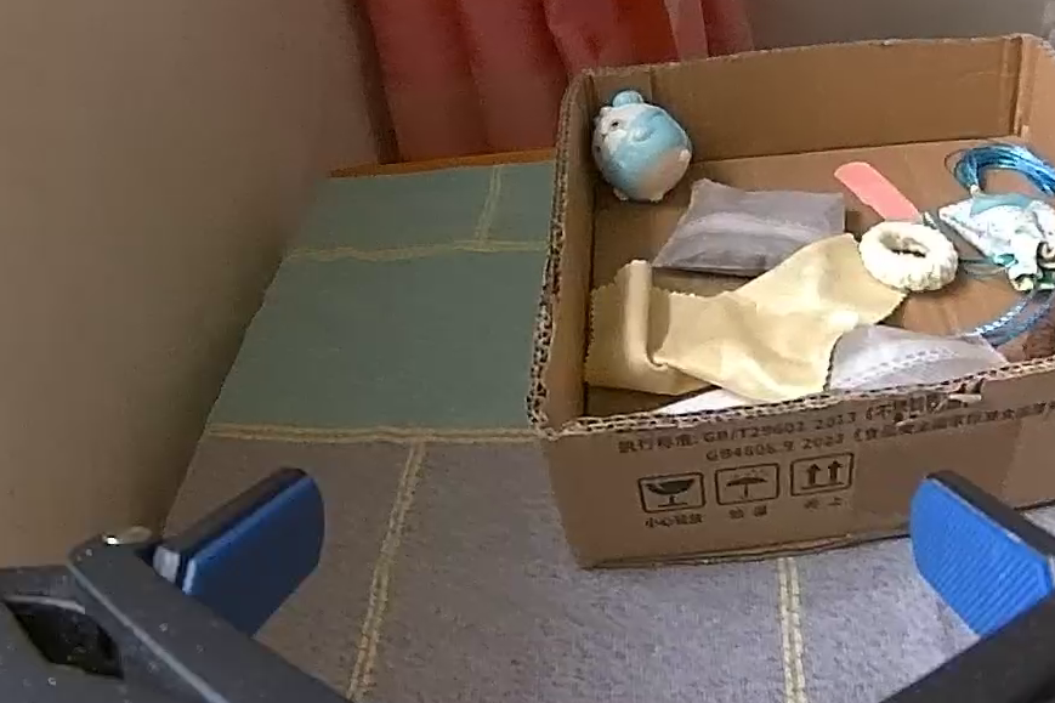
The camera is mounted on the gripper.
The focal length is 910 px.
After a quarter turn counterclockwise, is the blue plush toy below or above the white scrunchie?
below
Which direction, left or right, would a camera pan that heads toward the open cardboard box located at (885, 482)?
right
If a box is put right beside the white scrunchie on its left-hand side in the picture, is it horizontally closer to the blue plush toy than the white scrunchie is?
yes
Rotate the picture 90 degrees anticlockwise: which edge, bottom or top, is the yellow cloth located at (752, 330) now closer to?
top
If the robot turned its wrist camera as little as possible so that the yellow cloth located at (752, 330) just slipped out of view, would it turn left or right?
left
